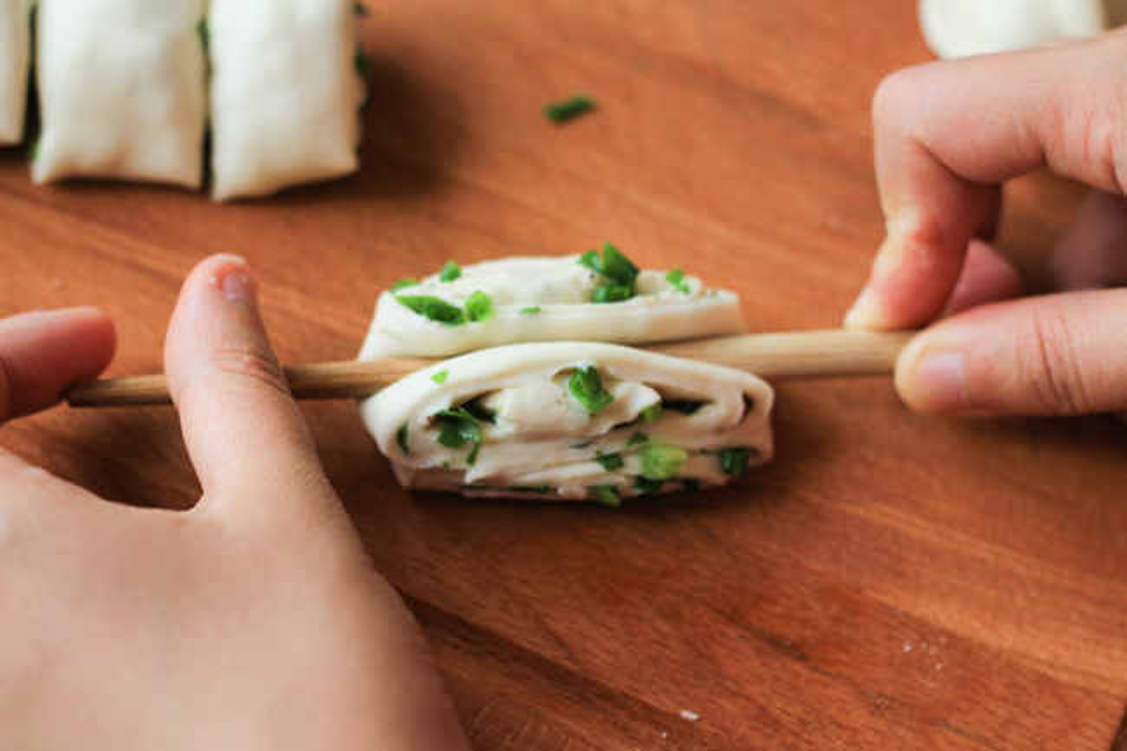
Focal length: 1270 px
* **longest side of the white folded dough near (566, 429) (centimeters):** 7
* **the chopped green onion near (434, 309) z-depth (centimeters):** 21
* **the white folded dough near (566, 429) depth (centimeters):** 21
